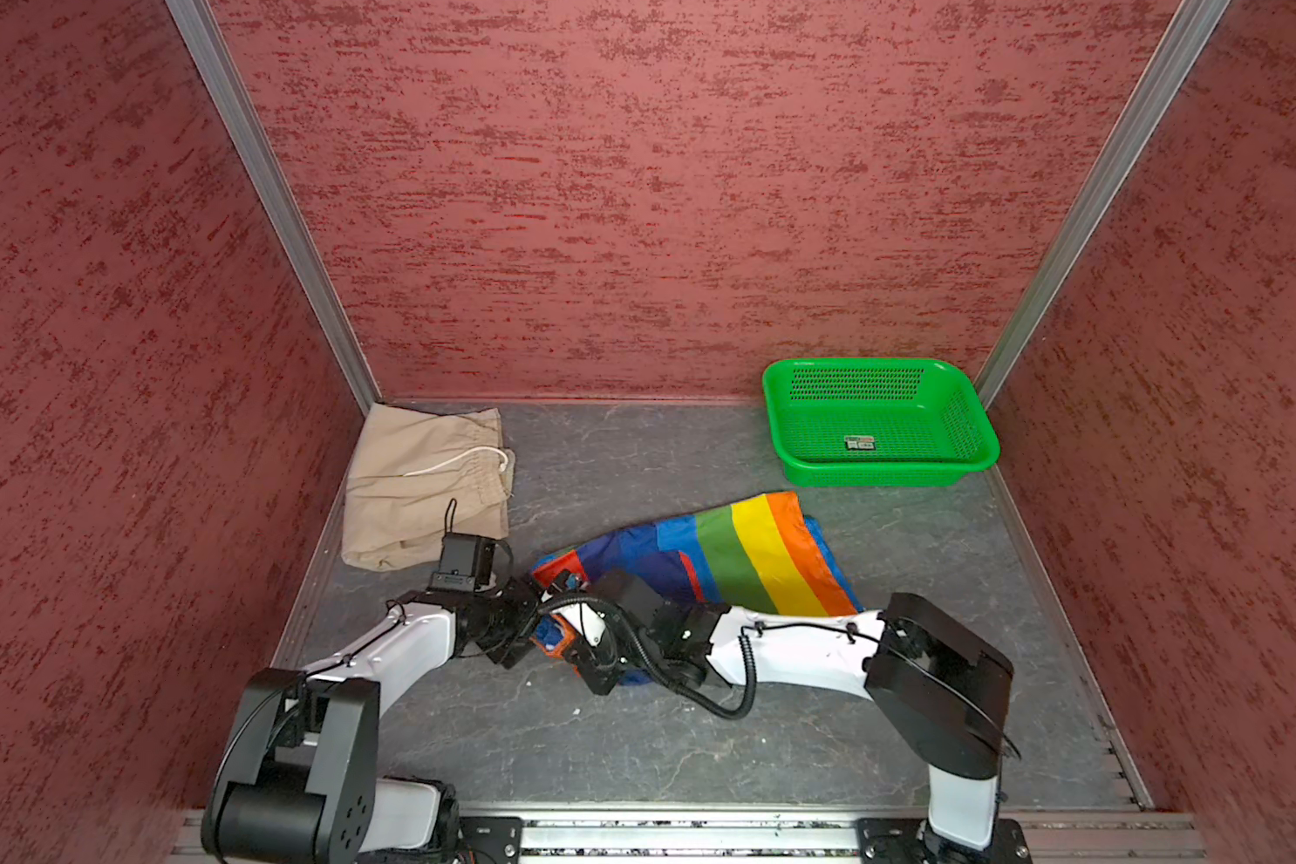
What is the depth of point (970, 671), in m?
0.508
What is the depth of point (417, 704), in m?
0.869
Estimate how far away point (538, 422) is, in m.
1.214
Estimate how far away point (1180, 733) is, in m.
0.799
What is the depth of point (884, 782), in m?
0.811
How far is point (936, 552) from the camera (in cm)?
103.6
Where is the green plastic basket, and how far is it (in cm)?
(913, 424), 121.2 cm
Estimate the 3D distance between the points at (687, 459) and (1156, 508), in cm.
68.6
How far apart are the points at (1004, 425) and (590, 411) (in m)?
0.780
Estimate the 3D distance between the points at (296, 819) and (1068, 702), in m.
0.949
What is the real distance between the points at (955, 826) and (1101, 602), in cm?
51.0
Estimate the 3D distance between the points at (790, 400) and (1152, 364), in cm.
54.7
